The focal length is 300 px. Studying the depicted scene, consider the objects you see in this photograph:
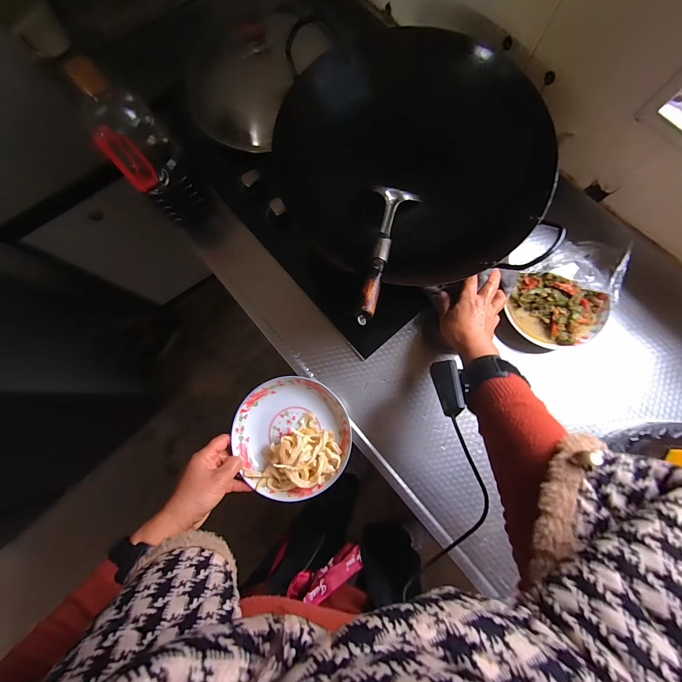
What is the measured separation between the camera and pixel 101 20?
1.984ft

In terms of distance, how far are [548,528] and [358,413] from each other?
0.323 meters

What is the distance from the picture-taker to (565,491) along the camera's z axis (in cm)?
23.6

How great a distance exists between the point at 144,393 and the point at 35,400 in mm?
313

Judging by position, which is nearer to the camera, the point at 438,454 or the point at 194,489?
the point at 194,489

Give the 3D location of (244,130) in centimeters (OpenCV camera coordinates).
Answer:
(-19.5, -42.5, 61.3)

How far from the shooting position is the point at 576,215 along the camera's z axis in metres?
0.533

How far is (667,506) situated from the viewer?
7.37 inches

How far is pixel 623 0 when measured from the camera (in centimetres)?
37.3

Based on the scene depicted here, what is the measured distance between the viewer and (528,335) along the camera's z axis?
51.1cm

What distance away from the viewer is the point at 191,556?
8.35 inches

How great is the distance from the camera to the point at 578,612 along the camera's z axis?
0.514 feet

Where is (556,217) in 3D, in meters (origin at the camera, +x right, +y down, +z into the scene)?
(0.392, -0.225, 0.552)

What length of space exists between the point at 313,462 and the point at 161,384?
1.071m

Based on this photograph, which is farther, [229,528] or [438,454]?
[229,528]

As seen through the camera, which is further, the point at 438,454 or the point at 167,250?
the point at 167,250

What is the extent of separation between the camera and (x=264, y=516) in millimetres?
1213

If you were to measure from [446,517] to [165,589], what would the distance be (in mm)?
429

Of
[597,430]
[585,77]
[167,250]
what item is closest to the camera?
[585,77]

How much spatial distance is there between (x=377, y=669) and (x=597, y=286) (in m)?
0.608

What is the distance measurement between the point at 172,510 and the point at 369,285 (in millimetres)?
356

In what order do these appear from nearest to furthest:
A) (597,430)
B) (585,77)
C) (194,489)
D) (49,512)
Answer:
(194,489)
(585,77)
(597,430)
(49,512)

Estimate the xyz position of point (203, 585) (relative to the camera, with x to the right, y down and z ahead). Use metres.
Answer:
(-0.089, 0.159, 0.197)
